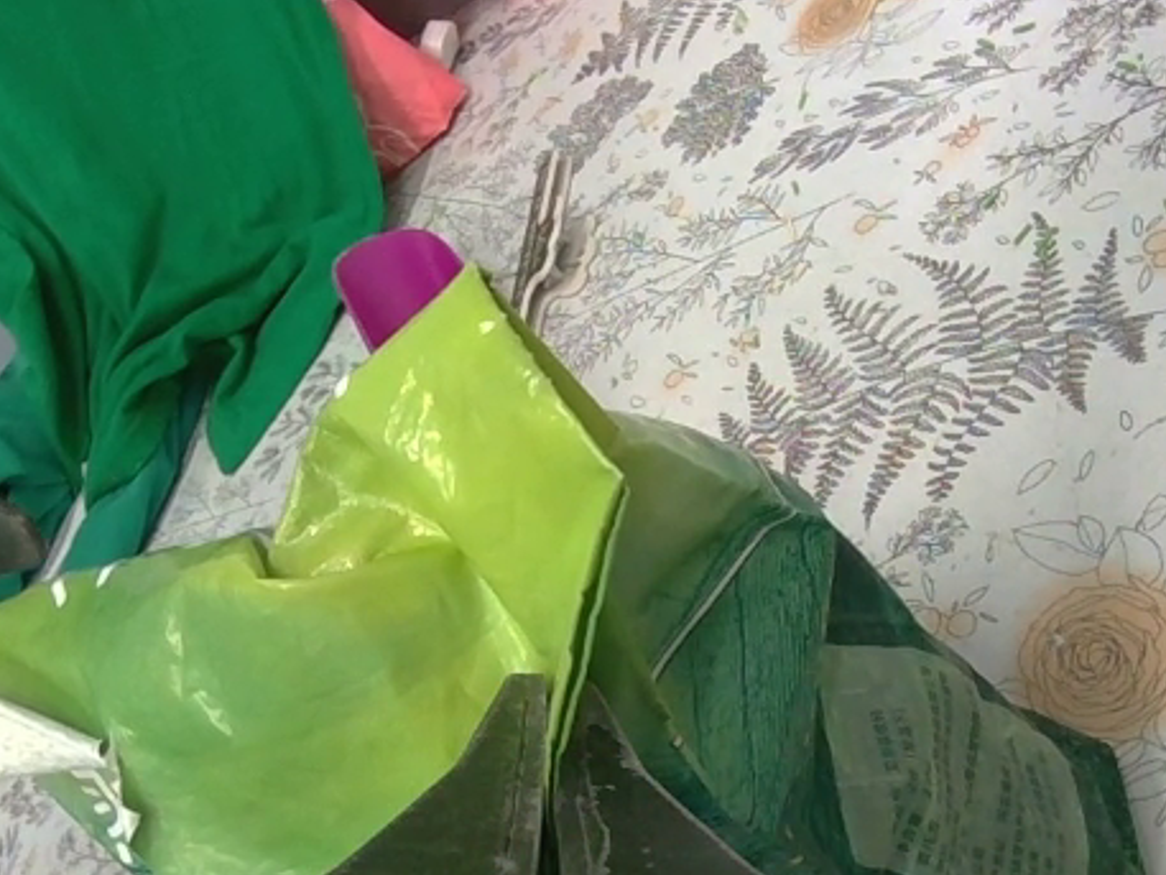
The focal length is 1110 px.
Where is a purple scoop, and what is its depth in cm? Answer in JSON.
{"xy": [396, 266], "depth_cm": 52.6}
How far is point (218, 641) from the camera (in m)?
0.161
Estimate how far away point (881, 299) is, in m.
0.369
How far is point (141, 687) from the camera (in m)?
0.168
